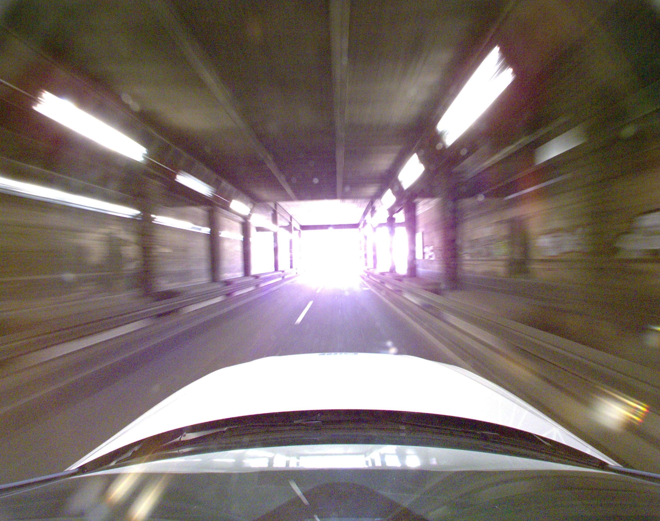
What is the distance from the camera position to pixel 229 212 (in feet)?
37.6

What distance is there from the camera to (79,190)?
9955mm

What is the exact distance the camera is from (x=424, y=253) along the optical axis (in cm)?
2583

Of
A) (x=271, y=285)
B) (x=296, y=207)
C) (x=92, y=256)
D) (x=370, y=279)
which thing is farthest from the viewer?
(x=296, y=207)

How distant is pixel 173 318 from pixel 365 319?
502cm

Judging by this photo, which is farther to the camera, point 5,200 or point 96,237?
point 96,237

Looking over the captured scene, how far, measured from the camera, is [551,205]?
10.3 meters

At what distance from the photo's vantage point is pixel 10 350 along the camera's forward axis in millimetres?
3267

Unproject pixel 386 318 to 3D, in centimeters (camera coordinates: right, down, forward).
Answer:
(137, 155, 648)

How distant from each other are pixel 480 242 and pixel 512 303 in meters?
13.5

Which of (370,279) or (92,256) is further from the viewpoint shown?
(370,279)

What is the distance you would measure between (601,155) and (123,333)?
8.07 metres

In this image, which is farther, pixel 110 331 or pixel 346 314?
pixel 346 314

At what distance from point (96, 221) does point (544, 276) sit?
20.0 meters

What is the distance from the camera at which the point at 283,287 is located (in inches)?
600

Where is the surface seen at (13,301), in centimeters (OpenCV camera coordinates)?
(-1065, 138, 820)

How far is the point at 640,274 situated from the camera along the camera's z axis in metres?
7.25

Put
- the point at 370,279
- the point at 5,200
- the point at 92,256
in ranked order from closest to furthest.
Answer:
the point at 5,200
the point at 92,256
the point at 370,279

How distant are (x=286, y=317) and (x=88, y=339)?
3887 millimetres

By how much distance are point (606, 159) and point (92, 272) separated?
16023 mm

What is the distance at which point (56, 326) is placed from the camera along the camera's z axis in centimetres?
379

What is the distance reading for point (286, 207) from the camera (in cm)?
2153

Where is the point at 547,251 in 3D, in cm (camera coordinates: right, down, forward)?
(911, -30, 1059)
